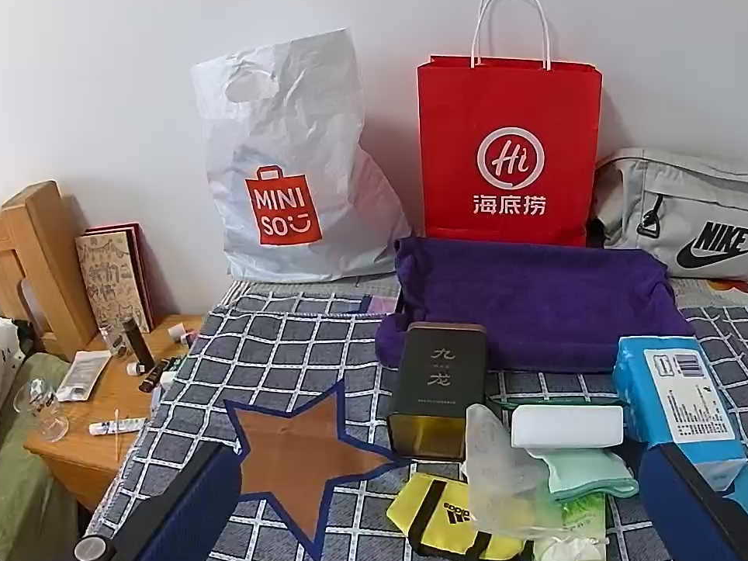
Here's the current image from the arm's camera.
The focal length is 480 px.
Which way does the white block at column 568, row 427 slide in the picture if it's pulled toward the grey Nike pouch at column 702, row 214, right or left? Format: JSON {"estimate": "right"}
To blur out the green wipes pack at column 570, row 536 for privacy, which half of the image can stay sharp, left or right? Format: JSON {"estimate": "left"}
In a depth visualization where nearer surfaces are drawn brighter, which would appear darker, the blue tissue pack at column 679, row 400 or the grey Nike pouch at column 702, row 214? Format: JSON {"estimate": "the grey Nike pouch"}
